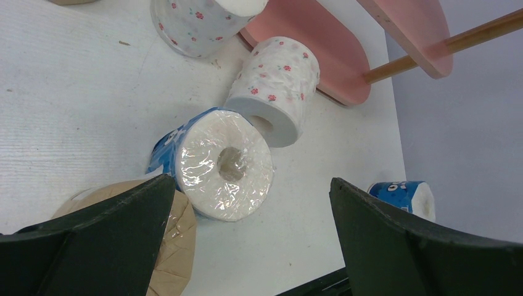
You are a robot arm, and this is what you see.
- For the white roll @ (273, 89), the stationary target, which direction must the pink board @ (411, 18) be moved horizontally in the image?
(a) left (b) right
- a
- If someone slid the pink board @ (411, 18) over to the white roll, would it travel up or down in the frame?
(a) up (b) down
- b
